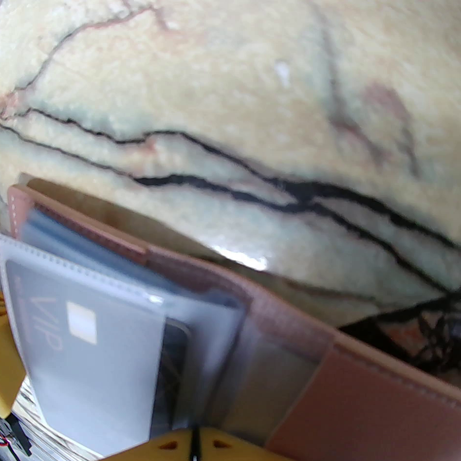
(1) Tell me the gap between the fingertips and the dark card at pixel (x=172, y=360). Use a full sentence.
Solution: From the fingertips, the distance to the dark card at pixel (x=172, y=360) comes to 0.031m.
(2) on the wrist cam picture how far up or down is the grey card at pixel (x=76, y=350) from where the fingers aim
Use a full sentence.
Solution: The up/down offset of the grey card at pixel (x=76, y=350) from the tool axis, in the gripper's frame, is 0.025m up.
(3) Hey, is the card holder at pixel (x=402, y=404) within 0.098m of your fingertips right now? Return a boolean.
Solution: True
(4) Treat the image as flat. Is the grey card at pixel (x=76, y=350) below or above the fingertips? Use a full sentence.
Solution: The grey card at pixel (x=76, y=350) appears above the fingertips in the image.
